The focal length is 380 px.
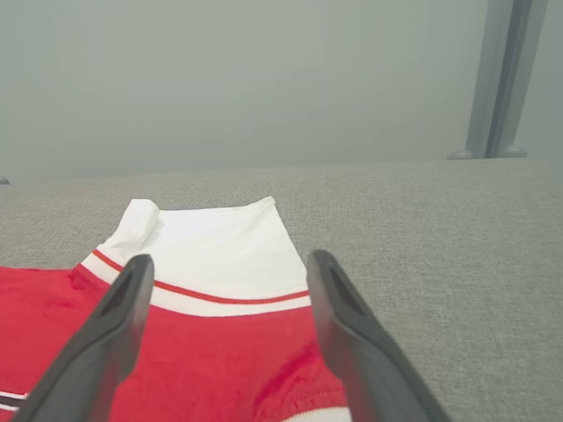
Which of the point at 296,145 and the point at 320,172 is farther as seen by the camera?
the point at 296,145

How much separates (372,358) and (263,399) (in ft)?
0.36

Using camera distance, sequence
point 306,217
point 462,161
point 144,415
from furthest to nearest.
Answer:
point 462,161 > point 306,217 > point 144,415

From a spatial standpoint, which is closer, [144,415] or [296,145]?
[144,415]

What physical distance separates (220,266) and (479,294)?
0.476 ft

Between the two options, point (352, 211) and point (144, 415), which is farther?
point (352, 211)

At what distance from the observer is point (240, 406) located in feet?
0.55

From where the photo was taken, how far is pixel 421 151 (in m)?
0.61

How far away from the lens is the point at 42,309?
230 mm

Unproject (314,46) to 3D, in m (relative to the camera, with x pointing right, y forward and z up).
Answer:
(0.046, 0.540, 0.232)

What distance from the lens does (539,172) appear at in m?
0.33

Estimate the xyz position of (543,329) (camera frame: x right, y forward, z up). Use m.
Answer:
(0.123, 0.199, -0.056)

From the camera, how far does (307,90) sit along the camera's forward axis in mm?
575

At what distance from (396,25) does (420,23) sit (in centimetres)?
3.0

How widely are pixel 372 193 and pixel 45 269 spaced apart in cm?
25.7

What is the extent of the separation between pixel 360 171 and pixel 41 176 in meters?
0.66

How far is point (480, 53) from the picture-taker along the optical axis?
20.96 inches

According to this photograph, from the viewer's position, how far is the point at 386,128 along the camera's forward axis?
23.54 inches

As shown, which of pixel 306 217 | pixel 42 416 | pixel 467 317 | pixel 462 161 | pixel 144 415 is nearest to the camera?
pixel 42 416

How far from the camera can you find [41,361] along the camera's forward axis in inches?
7.76

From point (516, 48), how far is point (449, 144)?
146 mm

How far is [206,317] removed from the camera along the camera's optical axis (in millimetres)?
210

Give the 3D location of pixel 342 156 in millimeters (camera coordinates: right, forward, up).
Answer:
(96, 628, 88)
